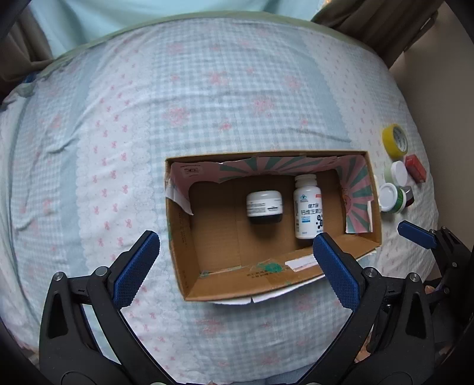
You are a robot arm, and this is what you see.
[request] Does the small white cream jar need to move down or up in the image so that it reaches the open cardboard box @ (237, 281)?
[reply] Down
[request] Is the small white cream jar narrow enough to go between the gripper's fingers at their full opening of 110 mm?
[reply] Yes
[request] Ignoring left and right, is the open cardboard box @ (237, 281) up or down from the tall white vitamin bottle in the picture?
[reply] Down
